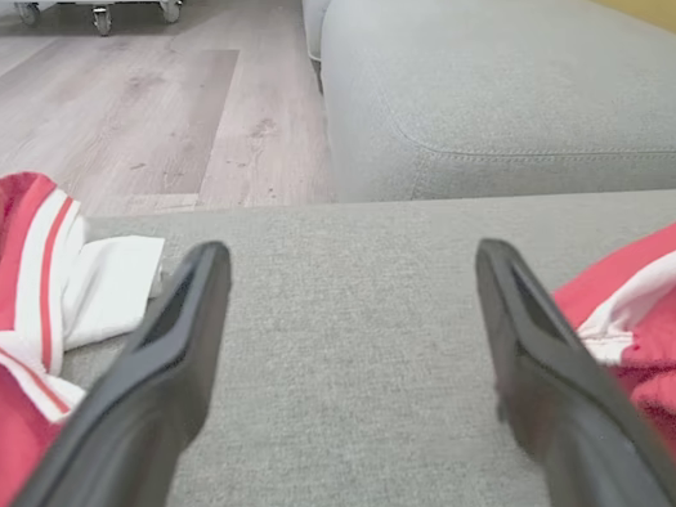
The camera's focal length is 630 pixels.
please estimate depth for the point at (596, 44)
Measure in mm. 820 millimeters
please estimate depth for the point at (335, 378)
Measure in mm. 248 millimeters
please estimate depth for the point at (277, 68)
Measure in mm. 1992 millimeters
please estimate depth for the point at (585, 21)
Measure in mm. 989 millimeters
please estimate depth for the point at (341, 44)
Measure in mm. 1095 millimeters
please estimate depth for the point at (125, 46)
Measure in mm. 2213 millimeters
